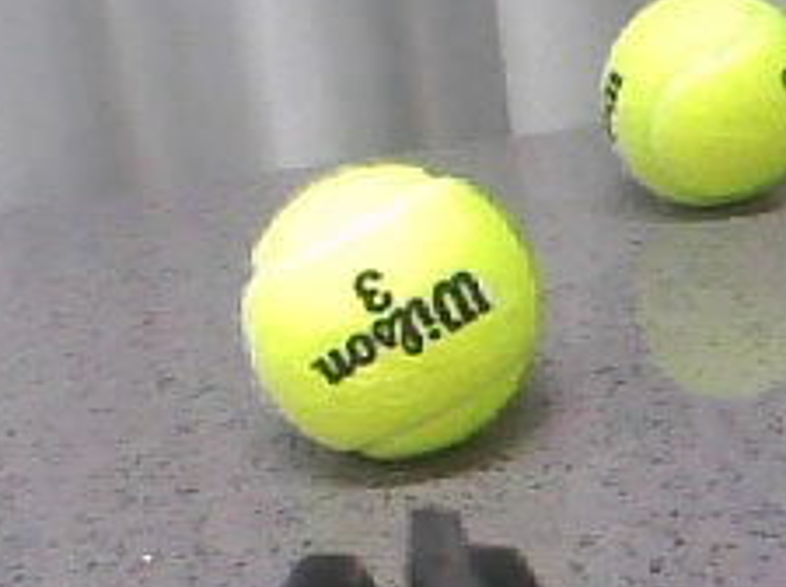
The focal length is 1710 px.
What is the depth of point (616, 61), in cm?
53.7
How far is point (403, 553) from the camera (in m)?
0.354
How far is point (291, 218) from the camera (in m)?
0.388
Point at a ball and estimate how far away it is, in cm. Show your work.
Position in the image: (389, 309)
Edge pixels: (242, 312), (536, 312)
Span in pixels = 536 − 242 = 294 px
Physical span ≈ 6.6 cm
Distance = focal length × physical span / span in pixels = 1710 × 6.6 / 294 = 38.4 cm
